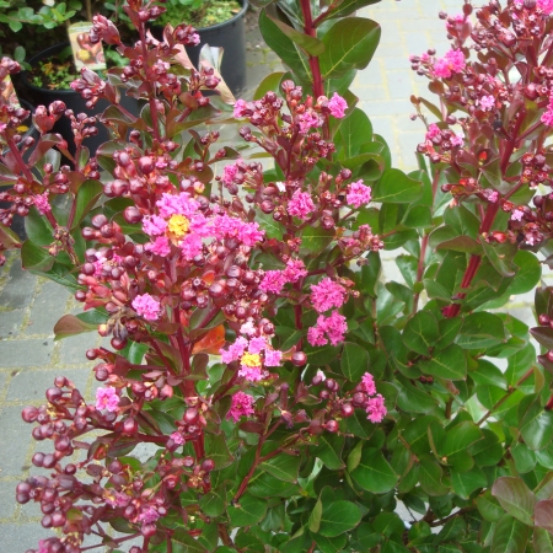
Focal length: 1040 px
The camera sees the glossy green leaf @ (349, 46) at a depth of 87.0 cm.
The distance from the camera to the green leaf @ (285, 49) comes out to 87.7 cm.
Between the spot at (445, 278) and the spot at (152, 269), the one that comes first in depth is the spot at (152, 269).
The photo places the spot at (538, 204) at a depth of 87.6 cm.
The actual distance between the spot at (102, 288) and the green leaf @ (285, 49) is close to 25.6 cm.
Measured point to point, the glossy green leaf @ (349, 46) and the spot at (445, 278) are 22.8 cm apart.
